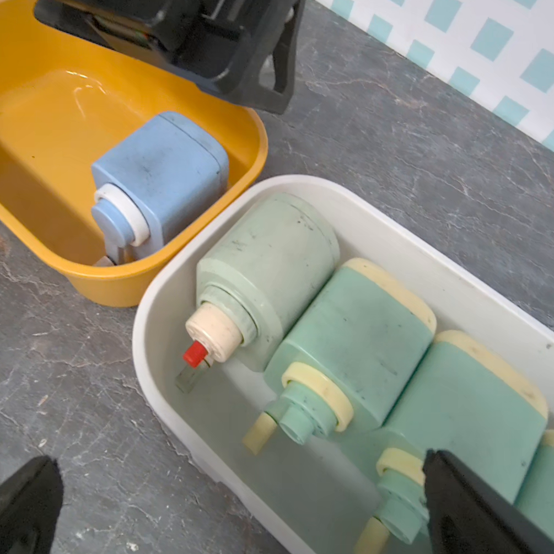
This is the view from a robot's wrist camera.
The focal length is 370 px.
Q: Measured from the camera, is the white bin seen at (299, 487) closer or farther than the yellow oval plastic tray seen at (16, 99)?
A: closer
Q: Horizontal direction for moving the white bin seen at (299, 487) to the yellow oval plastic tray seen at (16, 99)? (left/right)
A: left
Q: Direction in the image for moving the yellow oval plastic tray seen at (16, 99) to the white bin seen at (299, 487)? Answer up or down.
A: down
